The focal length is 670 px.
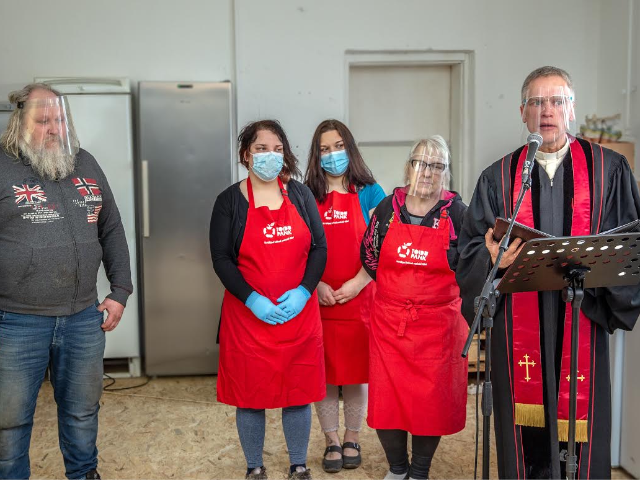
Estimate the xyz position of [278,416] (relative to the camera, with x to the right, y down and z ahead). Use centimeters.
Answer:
(-22, 94, 360)

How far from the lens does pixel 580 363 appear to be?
210 cm

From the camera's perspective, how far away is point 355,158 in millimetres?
2873

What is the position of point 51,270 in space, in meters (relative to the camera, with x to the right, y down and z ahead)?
(-0.90, 0.10, 2.25)

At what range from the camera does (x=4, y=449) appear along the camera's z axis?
2270 millimetres

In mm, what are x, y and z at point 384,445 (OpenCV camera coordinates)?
(253, 804, 2636)

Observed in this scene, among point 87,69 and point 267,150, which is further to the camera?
point 87,69

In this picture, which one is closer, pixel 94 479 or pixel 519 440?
pixel 519 440

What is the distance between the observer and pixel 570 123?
202cm

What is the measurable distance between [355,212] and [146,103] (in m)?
1.86

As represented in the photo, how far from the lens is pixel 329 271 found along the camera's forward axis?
285cm

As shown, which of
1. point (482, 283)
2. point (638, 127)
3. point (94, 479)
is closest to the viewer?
point (482, 283)

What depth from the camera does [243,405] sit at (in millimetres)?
2593

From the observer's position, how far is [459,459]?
9.83 feet

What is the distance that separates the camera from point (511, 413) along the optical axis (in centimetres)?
213

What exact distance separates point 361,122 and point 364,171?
175 centimetres

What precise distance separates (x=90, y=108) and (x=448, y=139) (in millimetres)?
2354

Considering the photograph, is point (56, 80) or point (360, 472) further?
point (56, 80)

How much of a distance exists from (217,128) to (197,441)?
73.6 inches

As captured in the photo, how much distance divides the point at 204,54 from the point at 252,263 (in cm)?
223

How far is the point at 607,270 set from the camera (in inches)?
68.3

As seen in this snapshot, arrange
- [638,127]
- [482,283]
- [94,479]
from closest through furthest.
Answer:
[482,283]
[94,479]
[638,127]

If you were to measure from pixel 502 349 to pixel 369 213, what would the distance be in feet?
3.10
